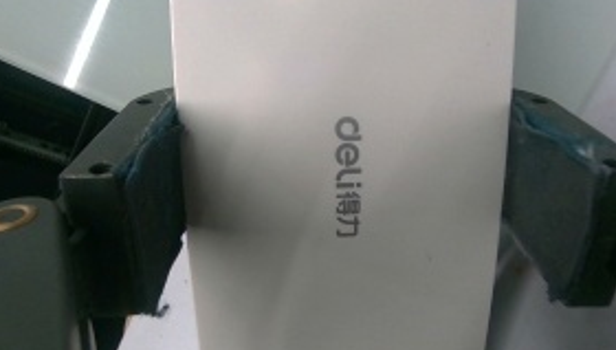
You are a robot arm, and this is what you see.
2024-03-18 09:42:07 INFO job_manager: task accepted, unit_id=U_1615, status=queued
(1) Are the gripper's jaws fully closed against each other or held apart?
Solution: Held apart
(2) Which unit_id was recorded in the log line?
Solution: U_1615
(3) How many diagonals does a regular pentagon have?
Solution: A regular pentagon has five diagonals.
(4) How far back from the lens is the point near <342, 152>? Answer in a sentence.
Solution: The point near <342, 152> is at a depth of 0.099 m.
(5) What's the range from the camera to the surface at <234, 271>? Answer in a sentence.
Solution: Judging by eye, the surface at <234, 271> is 0.106 m from the camera.
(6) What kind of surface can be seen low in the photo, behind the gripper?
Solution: A plain, pale surface is partly visible there.
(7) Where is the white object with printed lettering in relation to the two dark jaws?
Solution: It is between the two dark jaws.
